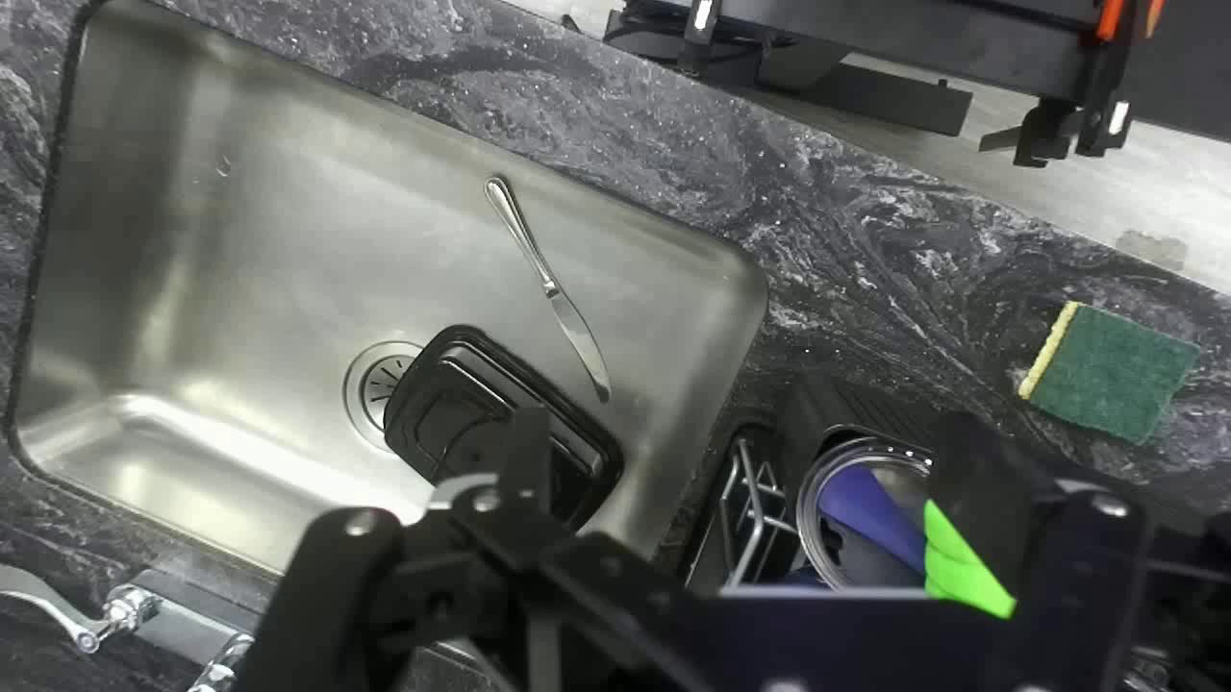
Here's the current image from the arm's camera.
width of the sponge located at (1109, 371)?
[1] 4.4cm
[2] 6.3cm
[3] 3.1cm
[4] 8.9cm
4
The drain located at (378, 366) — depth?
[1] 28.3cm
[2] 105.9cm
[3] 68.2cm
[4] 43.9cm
3
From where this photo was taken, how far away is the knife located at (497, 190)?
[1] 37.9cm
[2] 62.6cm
2
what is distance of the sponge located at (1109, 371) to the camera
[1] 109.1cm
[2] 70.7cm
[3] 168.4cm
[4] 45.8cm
4
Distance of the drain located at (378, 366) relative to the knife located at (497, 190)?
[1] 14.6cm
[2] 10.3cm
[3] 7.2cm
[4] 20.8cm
4
